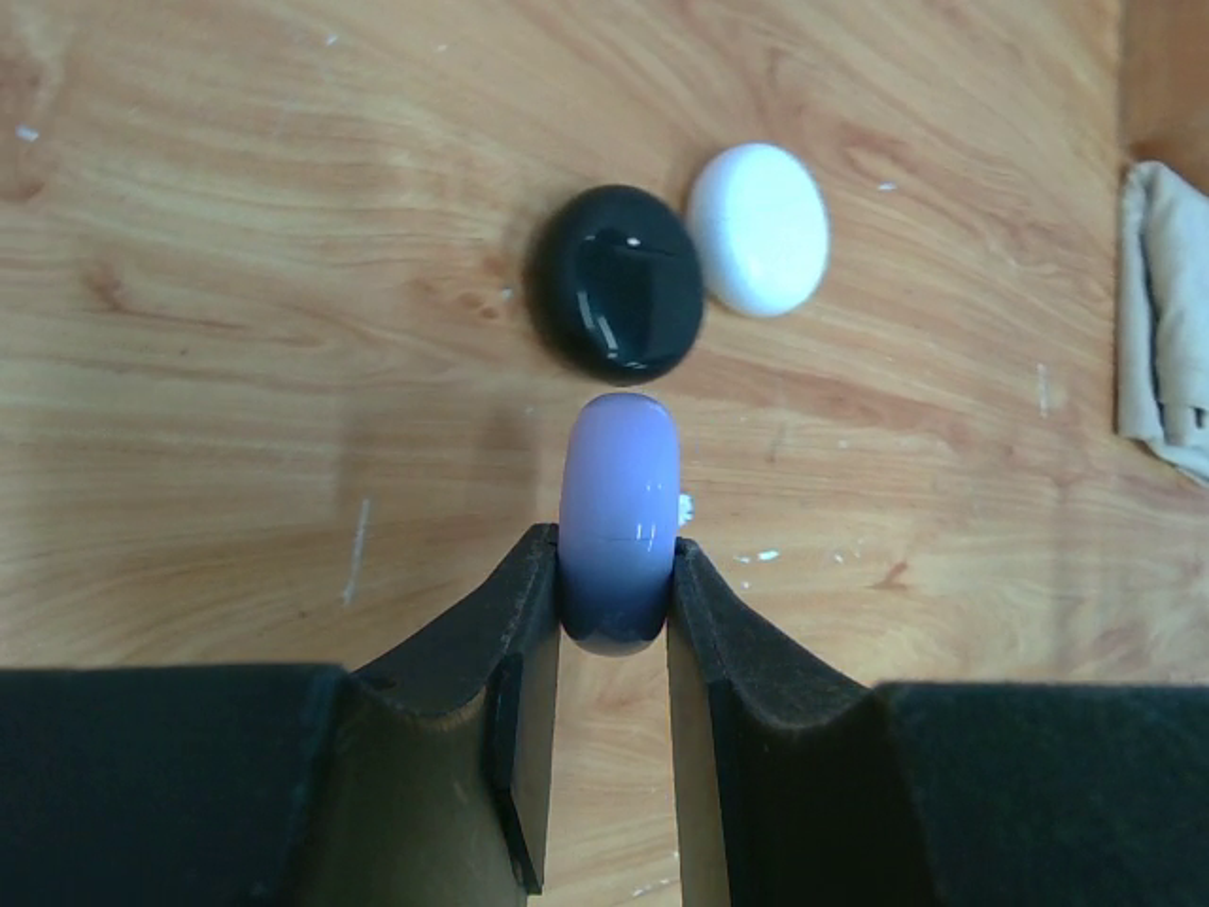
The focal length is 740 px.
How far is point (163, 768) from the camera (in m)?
0.031
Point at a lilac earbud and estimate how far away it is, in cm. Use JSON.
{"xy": [618, 509], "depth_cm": 12.0}
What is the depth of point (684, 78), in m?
0.215
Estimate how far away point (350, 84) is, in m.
0.155
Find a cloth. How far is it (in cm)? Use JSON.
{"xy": [1164, 212], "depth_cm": 42.3}
